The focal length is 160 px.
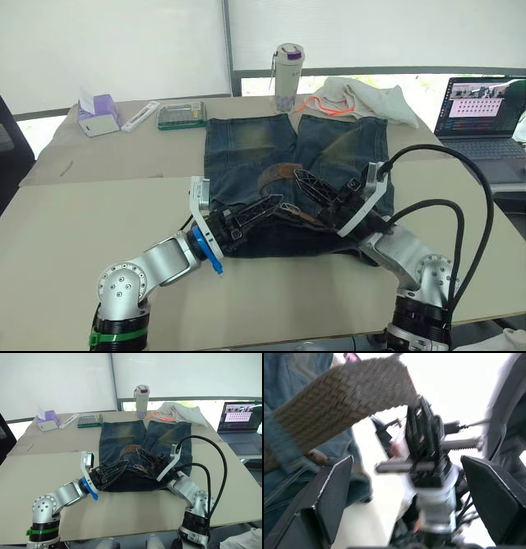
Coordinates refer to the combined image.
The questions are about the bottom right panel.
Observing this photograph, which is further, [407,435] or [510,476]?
[407,435]

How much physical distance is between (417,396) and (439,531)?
22.9 cm

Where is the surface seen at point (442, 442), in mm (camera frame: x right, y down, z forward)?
(52, -10, 177)

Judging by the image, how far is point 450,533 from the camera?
0.264 m

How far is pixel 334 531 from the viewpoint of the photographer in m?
0.073

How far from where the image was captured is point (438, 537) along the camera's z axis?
0.875 feet

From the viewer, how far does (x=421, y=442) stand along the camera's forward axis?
0.525 feet

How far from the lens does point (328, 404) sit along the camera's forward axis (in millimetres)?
99

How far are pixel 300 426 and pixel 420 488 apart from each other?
0.485 feet

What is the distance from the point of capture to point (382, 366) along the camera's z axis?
9.8cm

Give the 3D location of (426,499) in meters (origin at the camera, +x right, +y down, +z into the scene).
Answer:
(0.046, 0.070, 0.236)

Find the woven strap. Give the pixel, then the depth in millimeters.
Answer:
(342,402), 95 millimeters

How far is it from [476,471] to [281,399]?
273mm

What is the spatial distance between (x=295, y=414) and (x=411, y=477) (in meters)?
0.129

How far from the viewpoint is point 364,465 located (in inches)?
16.42

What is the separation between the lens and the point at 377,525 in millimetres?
321

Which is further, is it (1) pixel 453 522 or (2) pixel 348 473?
(1) pixel 453 522

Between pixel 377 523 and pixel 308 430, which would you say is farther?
pixel 377 523
